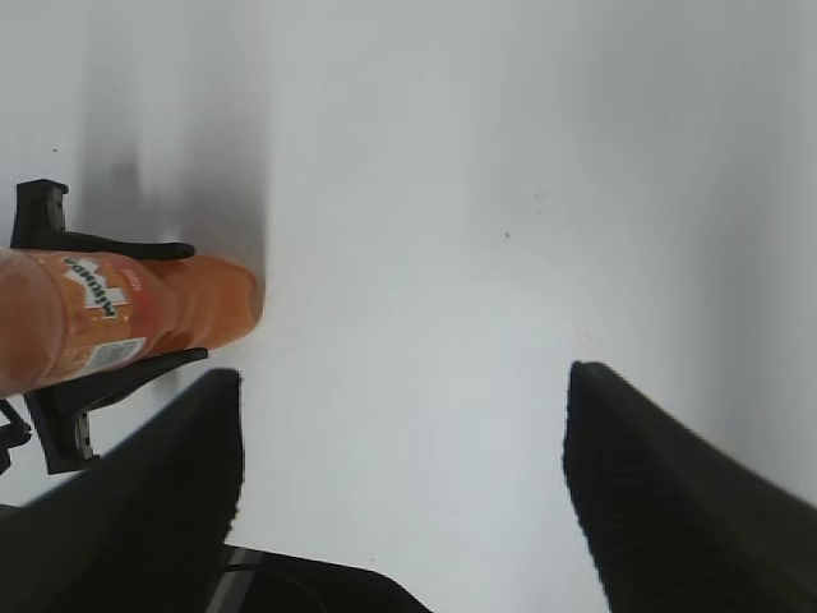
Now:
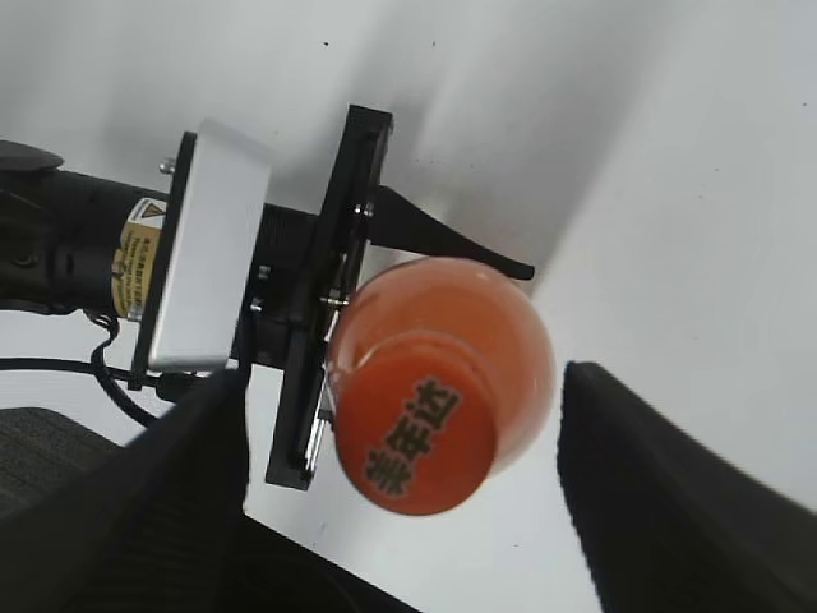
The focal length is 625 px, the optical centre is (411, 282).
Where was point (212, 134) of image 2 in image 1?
out of view
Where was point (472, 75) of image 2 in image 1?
[156, 126]
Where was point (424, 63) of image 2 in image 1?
[121, 133]
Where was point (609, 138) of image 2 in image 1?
[264, 127]
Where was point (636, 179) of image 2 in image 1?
[295, 147]
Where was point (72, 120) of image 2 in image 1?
out of view
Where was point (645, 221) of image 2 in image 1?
[315, 175]
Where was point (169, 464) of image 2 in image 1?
on the gripper
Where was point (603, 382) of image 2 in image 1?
on the gripper
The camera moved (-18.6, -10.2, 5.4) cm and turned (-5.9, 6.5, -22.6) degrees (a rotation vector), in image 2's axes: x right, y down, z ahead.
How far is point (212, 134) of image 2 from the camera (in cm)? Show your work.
Match in image 1: out of view, so can't triangulate
Depth ≈ 18.2 cm
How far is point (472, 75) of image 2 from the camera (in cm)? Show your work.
Match in image 1: (156, 126)
Lens distortion: small
Without the rotation = (156, 126) rotated by (5.9, -6.5, 22.6) degrees = (160, -63)
Shift in x = 160 − 472 = -312 px
Pixels from centre = 160 − 411 = -251 px
Depth = (focal length × move right − pixels from centre × move ahead) / shift = (625 × (-18.6) − (-251) × 5.4) / (-312) = (-11625 − (-1355.4)) / (-312) = -10269.6 / (-312) = 32.9 cm
